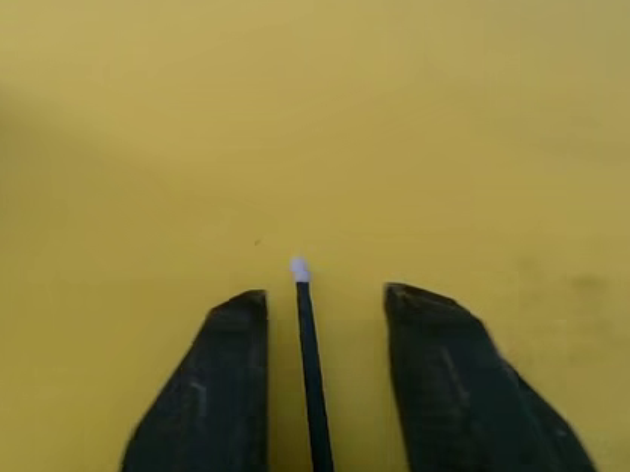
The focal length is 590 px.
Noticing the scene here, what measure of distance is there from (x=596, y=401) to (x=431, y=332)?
0.119ft

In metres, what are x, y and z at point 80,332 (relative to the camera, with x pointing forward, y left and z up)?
(0.091, 0.037, -0.015)

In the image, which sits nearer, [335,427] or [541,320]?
[335,427]

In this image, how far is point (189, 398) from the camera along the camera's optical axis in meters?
0.071

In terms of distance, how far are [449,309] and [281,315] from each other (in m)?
0.028

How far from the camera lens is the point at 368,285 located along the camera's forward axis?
4.26 inches

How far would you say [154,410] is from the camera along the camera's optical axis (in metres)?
0.070

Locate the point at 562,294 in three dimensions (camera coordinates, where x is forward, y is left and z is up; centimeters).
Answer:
(11.5, -4.7, -1.1)

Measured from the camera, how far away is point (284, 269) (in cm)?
10.8

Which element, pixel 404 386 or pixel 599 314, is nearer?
pixel 404 386

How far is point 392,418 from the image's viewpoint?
91 mm

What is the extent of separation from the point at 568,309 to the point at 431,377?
4.8cm

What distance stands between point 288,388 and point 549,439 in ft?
0.128

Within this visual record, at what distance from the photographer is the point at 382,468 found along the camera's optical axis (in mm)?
85

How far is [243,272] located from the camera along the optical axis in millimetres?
106

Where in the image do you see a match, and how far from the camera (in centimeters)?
[311, 406], 9.0 centimeters

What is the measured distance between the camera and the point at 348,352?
98 millimetres
